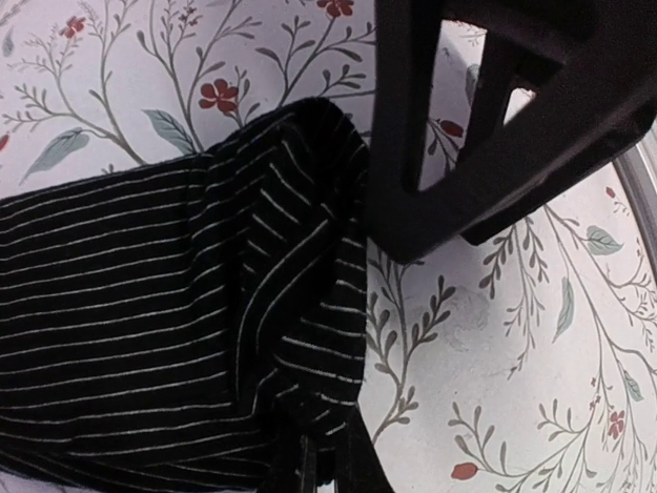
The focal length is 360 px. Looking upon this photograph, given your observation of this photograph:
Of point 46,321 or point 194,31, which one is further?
point 194,31

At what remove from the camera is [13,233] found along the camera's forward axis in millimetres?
86

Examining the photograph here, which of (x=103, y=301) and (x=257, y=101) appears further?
(x=257, y=101)

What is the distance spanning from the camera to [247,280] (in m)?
0.091

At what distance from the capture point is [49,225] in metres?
0.090

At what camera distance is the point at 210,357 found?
0.298 feet

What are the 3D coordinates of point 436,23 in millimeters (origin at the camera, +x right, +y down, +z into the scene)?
(24, -49, 66)

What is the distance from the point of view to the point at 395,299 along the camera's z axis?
11.6 centimetres

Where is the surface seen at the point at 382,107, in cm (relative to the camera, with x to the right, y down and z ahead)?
(1.1, -2.9, 7.1)

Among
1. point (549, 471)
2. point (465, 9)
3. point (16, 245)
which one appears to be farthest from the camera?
point (549, 471)

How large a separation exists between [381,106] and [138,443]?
0.106m

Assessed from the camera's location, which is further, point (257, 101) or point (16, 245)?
point (257, 101)

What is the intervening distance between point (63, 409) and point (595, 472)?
220mm

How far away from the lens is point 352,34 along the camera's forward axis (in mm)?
135

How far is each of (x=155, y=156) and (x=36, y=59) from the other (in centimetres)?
8.7

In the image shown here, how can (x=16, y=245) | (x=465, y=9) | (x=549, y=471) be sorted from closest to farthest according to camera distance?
(x=465, y=9)
(x=16, y=245)
(x=549, y=471)

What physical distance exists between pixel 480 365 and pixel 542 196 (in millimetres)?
63

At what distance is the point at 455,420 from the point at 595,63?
11.5 cm

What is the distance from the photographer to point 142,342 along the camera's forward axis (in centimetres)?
8.9

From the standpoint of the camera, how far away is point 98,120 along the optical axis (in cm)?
10.7

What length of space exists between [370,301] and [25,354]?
11.2 centimetres

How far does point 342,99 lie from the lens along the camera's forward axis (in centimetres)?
12.7

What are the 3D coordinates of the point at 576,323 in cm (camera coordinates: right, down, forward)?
(10.9, 3.4, 12.9)
